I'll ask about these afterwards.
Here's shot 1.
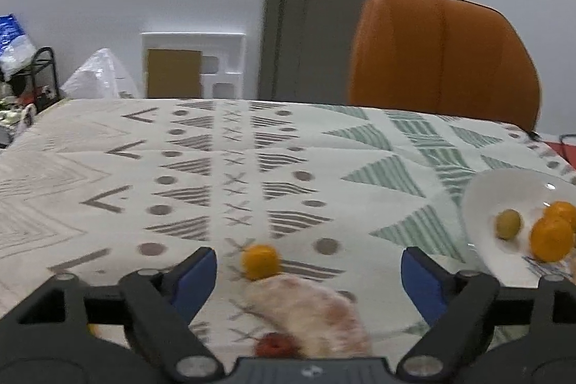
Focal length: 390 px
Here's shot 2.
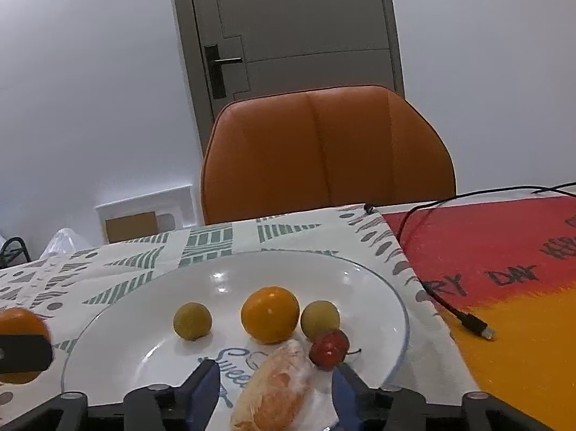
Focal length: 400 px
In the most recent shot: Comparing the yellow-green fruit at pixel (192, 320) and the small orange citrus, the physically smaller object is the yellow-green fruit.
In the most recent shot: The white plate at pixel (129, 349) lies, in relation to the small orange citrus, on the left side of it in the image.
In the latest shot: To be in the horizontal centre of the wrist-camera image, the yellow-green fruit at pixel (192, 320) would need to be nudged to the right.
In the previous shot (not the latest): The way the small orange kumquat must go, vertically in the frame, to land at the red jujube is down.
